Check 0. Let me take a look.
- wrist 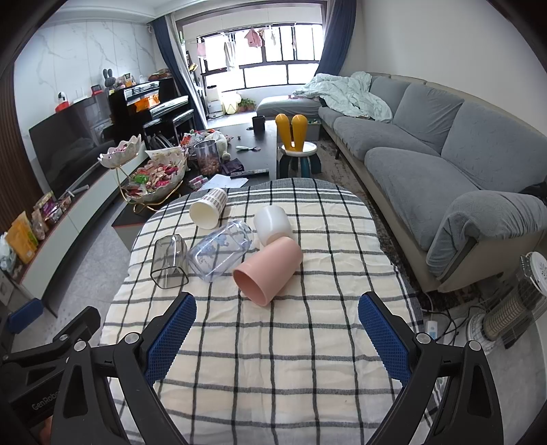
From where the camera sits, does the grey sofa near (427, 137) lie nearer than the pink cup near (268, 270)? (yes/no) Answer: No
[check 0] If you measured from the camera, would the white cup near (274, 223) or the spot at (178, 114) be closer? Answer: white cup near (274, 223)
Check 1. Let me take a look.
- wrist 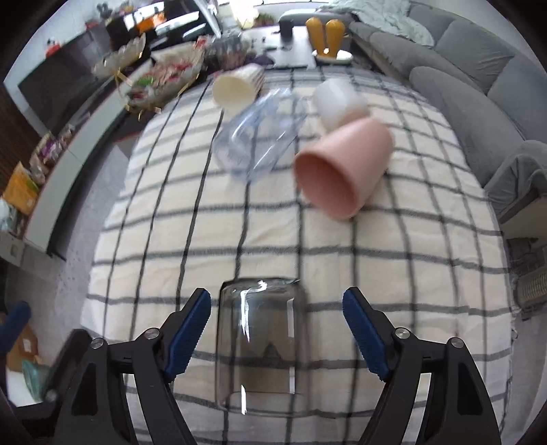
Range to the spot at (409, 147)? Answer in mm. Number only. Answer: 234
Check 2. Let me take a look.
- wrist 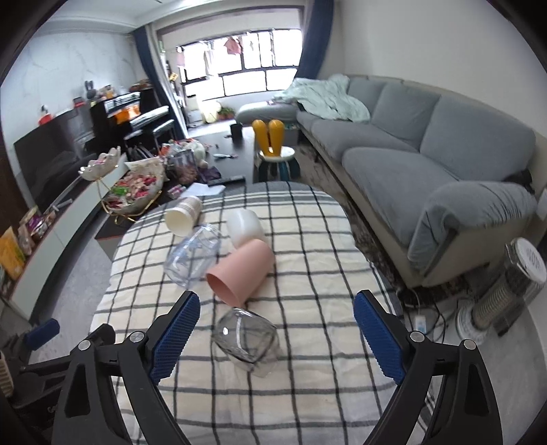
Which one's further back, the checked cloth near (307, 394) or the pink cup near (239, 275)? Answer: pink cup
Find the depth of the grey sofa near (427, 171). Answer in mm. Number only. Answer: 815
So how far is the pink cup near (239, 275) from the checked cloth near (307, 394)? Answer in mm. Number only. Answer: 193
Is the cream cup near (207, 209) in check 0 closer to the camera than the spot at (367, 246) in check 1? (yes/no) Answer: No
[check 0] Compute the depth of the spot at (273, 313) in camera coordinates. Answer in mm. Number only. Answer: 315
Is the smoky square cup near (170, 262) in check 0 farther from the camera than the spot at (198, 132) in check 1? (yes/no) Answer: Yes
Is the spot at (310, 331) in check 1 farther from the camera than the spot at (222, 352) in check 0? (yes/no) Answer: No
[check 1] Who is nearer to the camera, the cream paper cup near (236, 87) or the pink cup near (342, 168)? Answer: pink cup
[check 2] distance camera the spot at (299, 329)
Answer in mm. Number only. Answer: 291
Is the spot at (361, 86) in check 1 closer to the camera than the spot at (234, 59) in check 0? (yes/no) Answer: Yes
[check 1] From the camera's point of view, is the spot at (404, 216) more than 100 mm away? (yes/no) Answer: Yes
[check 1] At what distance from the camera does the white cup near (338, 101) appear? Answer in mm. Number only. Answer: 207
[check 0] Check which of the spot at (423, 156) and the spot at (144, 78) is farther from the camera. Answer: spot at (144, 78)
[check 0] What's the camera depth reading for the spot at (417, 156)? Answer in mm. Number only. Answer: 899
